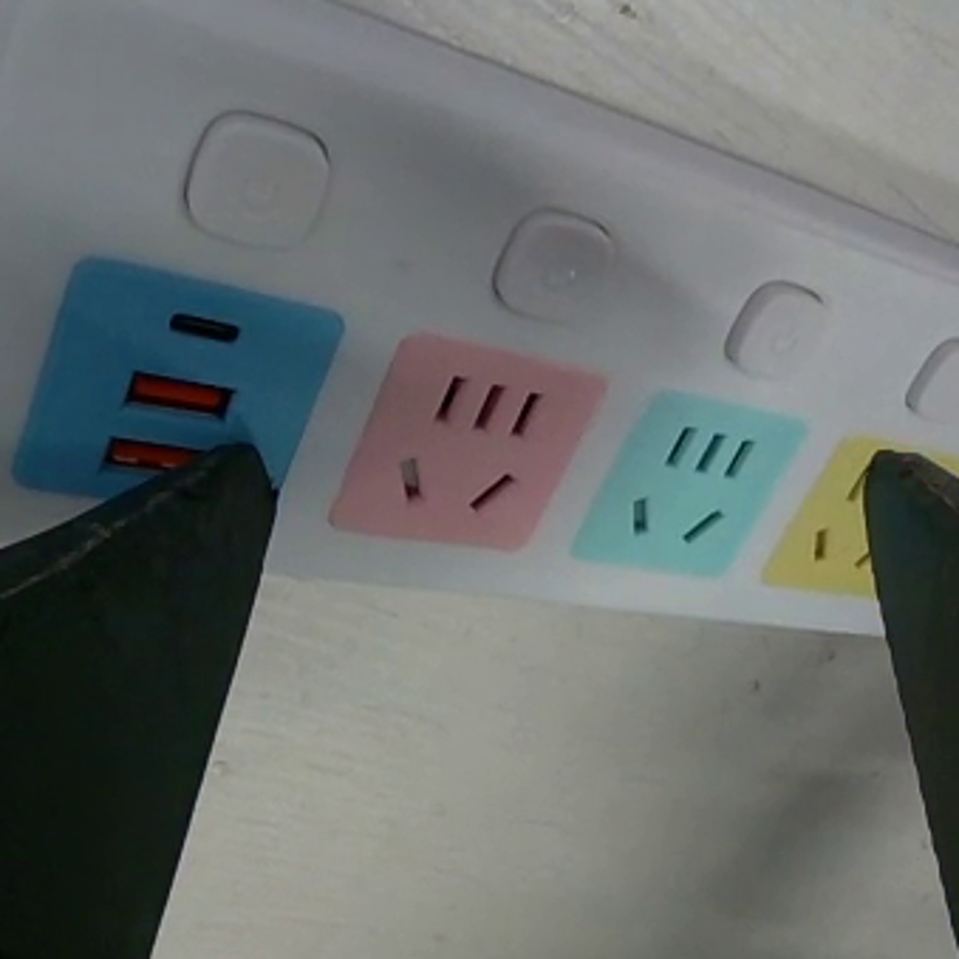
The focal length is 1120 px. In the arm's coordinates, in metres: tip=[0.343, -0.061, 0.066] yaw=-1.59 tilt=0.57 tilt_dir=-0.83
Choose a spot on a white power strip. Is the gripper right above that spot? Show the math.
White power strip: at (618, 355)
Going straight down, the gripper lands at: (512, 408)
Gap right in the image ≈ 0.017 m
Gap up in the image ≈ 0.005 m
Image right, in the arm's axes = (cos(yaw), sin(yaw)) = (cos(-1.59), sin(-1.59)) = (-0.019, -1.000)
Image up, in the arm's axes = (-sin(yaw), cos(yaw)) = (1.000, -0.019)
Move = gap right * image right + gap up * image up = 0.017 * (-0.019, -1.000) + 0.005 * (1.000, -0.019) = (0.005, -0.017) m
Goal = tip + move = (0.343, -0.061) + (0.005, -0.017) = (0.348, -0.078) m
Length of the move = sqrt(0.005^2 + (-0.017)^2) = 0.018 m
Lined up (within 0.02 m)? 0.018 < 0.02, so yes
